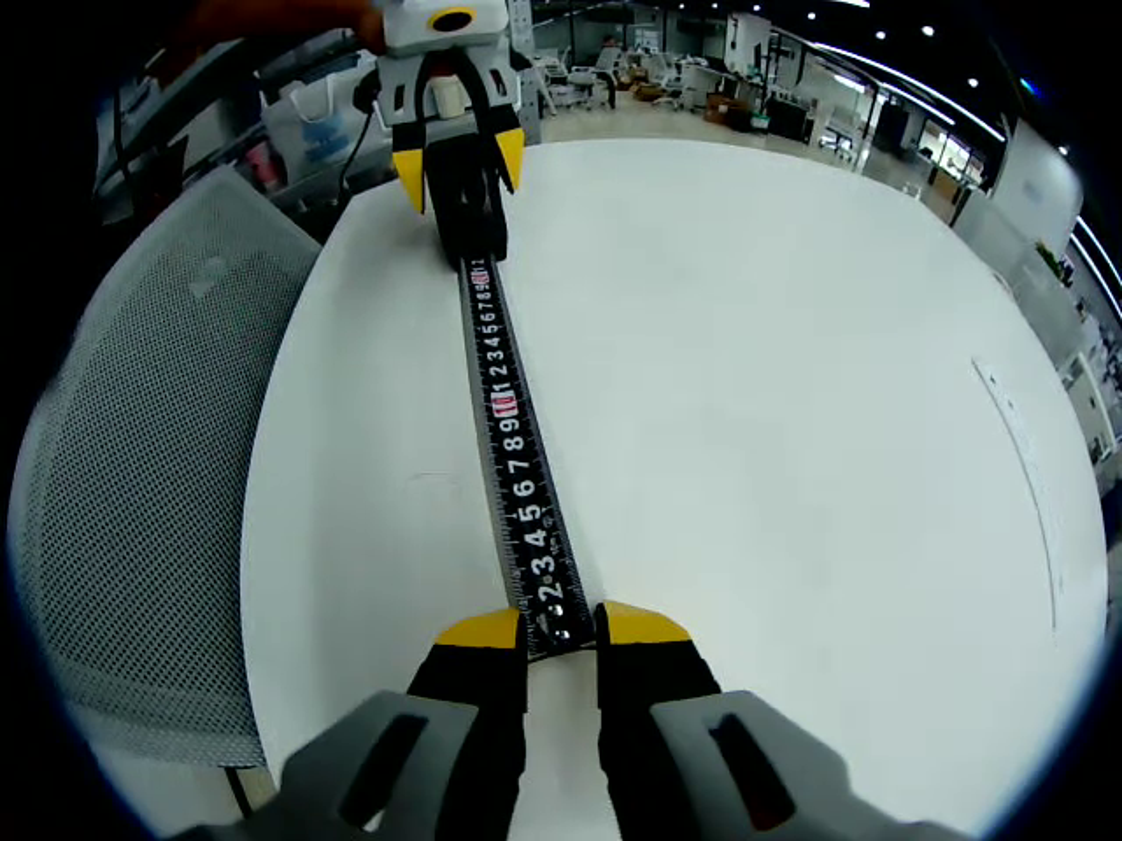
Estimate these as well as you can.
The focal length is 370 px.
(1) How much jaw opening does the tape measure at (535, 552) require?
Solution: ~2.5 centimeters
